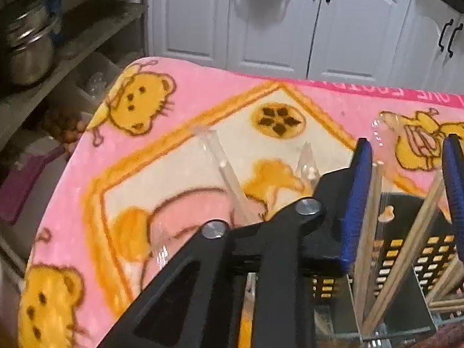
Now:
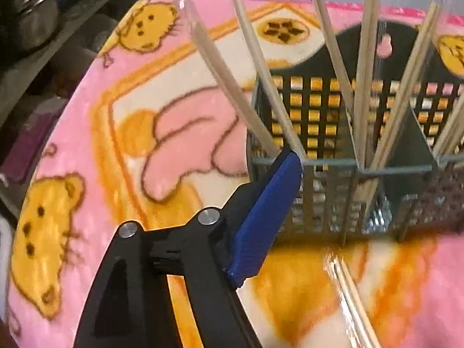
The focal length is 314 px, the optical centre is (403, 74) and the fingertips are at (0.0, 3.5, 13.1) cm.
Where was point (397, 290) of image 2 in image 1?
out of view
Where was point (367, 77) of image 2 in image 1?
[368, 243]
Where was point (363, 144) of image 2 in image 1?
[362, 297]
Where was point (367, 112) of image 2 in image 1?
[367, 270]
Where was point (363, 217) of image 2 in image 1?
[362, 344]
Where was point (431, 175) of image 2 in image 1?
[428, 332]
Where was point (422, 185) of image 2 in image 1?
[419, 336]
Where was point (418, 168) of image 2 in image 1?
[416, 330]
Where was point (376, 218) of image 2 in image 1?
[373, 340]
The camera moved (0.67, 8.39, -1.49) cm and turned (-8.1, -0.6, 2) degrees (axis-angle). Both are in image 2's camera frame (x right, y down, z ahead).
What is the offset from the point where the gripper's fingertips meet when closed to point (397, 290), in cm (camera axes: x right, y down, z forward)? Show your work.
In image 1: out of view, so can't triangulate
Depth by eye ≈ 20.0 cm
Right of the camera ≈ -0.5 cm
Down from the camera ≈ 16.7 cm
From the fingertips = (right, down, depth) − fingertips = (-0.5, 16.7, 20.0) − (0.0, 3.5, 13.1) = (-0.5, 13.2, 6.9) cm
Would closing now pinch that exact spot? no
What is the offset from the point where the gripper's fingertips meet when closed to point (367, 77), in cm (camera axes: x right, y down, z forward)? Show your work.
In image 1: (368, 243)
Lens distortion: too large to triangulate
Depth by eye ≈ 21.0 cm
Right of the camera = (x − centre x) × depth ÷ focal length = (367 − 403) × 21.0 ÷ 314 = -2.4 cm
Down from the camera = (y − centre y) × depth ÷ focal length = (77 − 74) × 21.0 ÷ 314 = 0.2 cm
From the fingertips = (right, down, depth) − fingertips = (-2.4, 0.2, 21.0) − (0.0, 3.5, 13.1) = (-2.4, -3.3, 7.9) cm
Would closing now pinch that exact spot? no
